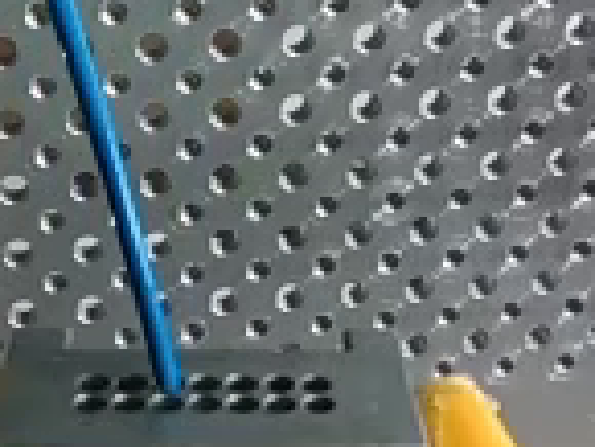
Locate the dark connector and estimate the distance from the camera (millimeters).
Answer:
(199,416), 120 millimeters

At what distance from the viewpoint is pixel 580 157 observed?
373 mm

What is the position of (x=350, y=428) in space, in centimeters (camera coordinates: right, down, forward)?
(0.5, 2.0, 12.0)

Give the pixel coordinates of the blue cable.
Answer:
(75, 55)

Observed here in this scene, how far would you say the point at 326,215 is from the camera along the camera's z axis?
0.365 meters

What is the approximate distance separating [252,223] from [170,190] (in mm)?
27

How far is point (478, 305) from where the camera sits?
15.28 inches

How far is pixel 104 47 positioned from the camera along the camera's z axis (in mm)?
329

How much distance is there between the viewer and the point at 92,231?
351 mm

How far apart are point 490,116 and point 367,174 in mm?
39

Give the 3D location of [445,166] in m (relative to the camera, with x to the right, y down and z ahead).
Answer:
(0.043, -0.017, 0.365)

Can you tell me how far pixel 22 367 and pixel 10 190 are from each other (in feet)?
0.748

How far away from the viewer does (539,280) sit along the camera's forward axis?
39.3 cm

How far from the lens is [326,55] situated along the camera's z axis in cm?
34.3

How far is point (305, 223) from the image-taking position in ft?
1.195

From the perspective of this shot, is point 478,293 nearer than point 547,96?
No

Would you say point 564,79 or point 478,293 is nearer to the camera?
point 564,79

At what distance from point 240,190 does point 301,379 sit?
0.758 feet
